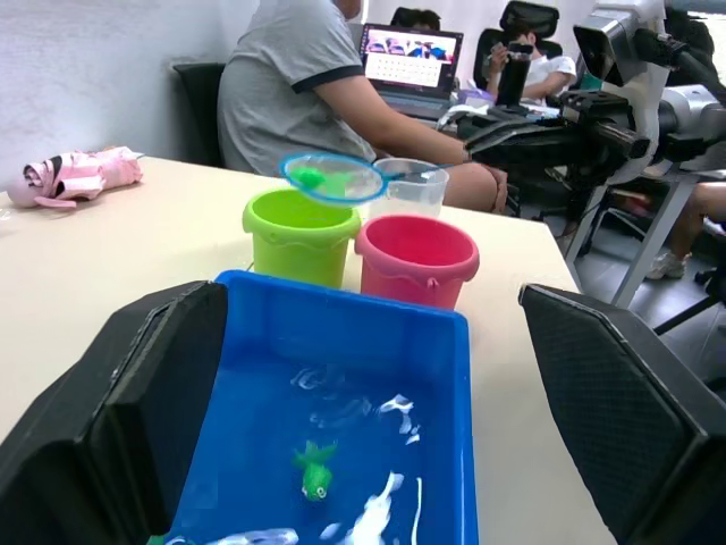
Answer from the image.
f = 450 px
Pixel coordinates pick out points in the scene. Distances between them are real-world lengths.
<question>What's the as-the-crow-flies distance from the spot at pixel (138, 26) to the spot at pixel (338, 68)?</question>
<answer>approximately 15.1 inches</answer>
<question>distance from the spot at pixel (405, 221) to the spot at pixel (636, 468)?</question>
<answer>approximately 16.8 inches</answer>
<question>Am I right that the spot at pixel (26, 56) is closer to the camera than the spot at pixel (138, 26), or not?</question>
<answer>yes</answer>
